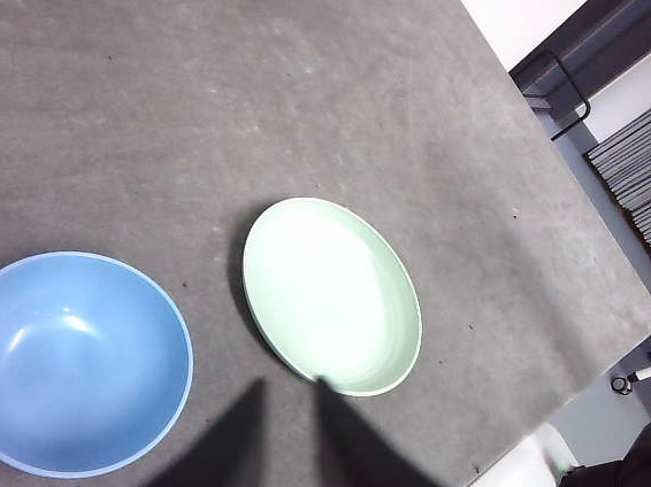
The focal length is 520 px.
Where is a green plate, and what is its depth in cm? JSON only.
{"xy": [332, 300], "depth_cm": 49.9}
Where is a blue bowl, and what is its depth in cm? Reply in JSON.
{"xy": [69, 358], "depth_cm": 34.7}
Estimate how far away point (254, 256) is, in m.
0.460
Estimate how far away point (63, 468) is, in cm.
28.1
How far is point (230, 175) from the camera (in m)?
0.513
